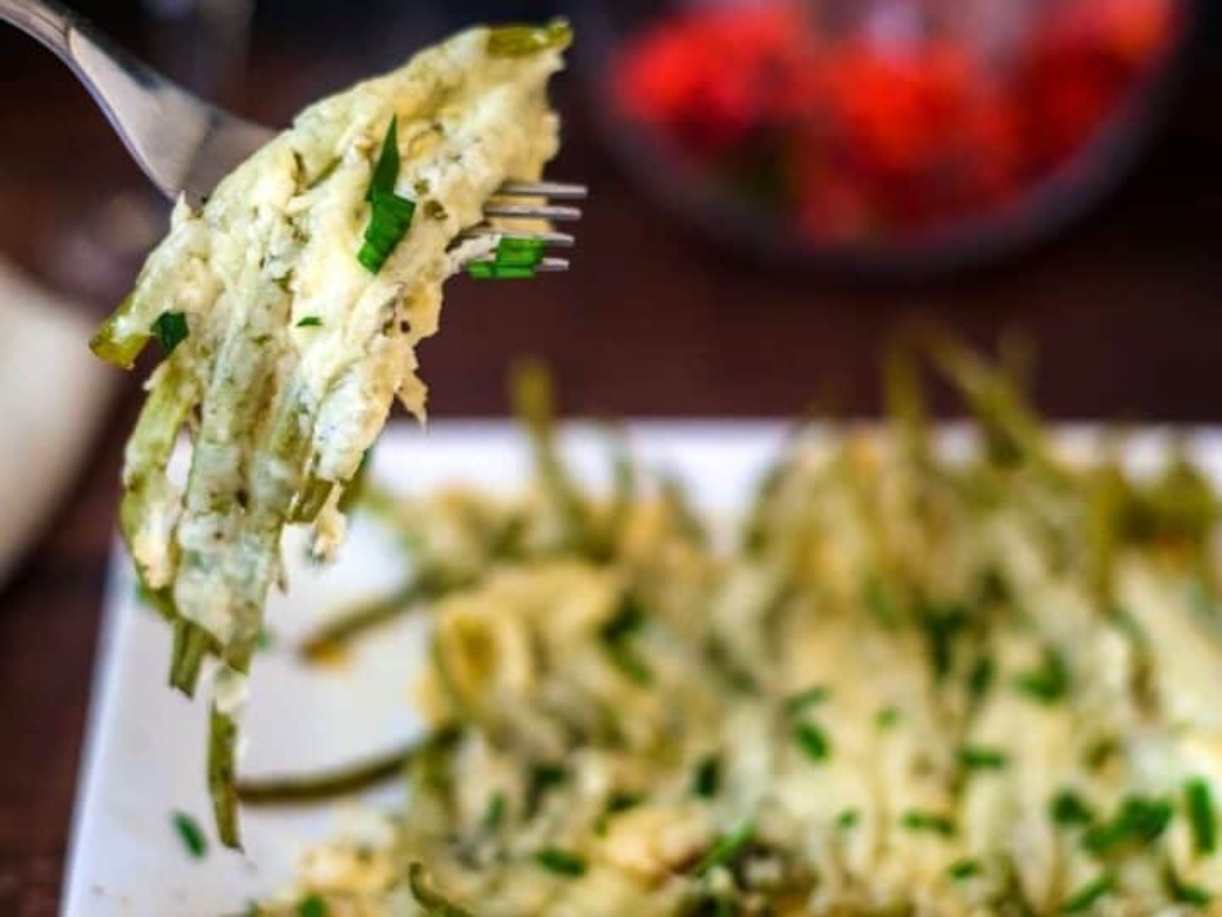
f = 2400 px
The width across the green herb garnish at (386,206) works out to 0.3 in.
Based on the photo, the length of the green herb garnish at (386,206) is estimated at 0.9 in.
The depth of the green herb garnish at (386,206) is 14.1 in.
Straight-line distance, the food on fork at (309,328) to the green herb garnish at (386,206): 0.8 in.
